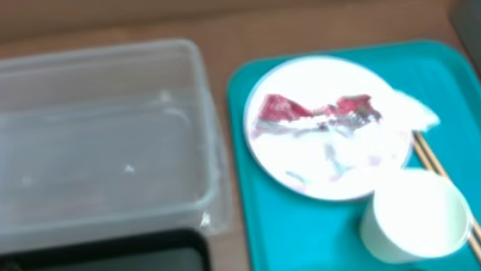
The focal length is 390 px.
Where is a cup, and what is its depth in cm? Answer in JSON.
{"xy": [418, 214], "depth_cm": 34.0}
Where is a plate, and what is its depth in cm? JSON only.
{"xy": [328, 162], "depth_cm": 43.4}
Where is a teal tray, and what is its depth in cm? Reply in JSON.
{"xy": [312, 260], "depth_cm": 39.5}
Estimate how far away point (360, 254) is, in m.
0.395
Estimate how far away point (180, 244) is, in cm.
40.2
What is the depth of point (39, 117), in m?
0.483
